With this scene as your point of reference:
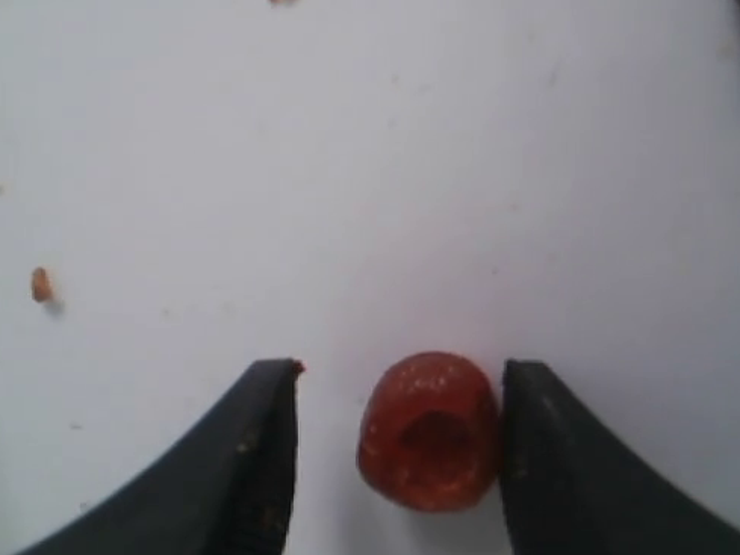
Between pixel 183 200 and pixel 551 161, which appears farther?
pixel 183 200

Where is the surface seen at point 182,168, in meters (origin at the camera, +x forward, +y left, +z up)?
(0.138, 0.035, 0.020)

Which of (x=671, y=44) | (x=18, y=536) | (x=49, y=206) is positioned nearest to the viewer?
(x=671, y=44)

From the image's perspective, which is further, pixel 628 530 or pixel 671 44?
pixel 671 44

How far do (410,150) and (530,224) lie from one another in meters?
0.023

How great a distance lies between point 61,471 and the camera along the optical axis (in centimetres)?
16.4

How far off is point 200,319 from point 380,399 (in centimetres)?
4.3

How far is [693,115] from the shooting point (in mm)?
107

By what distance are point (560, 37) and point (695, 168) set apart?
0.093 feet

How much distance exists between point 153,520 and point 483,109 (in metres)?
0.076

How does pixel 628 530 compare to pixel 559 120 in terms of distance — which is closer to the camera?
pixel 628 530

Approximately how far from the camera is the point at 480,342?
0.415 feet

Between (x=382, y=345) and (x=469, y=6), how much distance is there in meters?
0.059

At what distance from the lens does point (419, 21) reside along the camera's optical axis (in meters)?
0.117

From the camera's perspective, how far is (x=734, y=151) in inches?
4.19

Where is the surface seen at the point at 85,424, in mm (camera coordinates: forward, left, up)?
(159, 58, -30)

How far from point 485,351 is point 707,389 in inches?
1.37

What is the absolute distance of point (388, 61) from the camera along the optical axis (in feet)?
0.395

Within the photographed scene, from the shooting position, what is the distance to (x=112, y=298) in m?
0.150

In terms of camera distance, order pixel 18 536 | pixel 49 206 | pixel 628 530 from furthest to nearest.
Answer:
pixel 18 536 > pixel 49 206 > pixel 628 530

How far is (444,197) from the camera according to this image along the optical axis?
0.402 ft

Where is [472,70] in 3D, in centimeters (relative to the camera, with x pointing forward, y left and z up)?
(11.6, -1.6, 3.3)

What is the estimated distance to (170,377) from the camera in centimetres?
15.0
